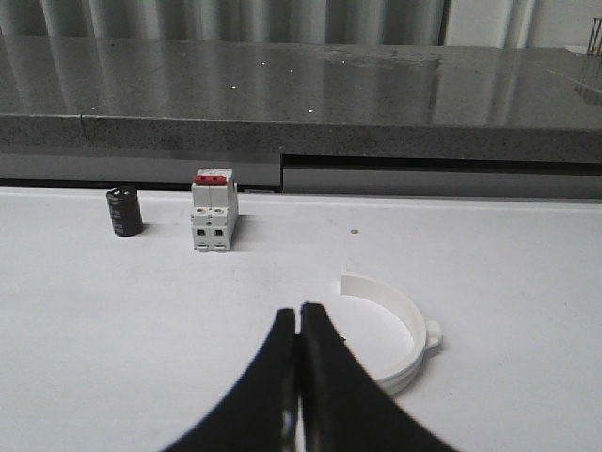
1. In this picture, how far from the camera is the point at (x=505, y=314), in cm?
Close to 39.2 cm.
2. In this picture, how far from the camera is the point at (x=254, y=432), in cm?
Close to 6.5 cm.
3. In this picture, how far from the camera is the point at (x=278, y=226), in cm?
Close to 51.6 cm.
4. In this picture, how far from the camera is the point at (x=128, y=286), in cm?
Close to 41.7 cm.
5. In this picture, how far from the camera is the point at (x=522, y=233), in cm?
Close to 51.1 cm.
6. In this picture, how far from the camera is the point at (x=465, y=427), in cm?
Close to 29.5 cm.
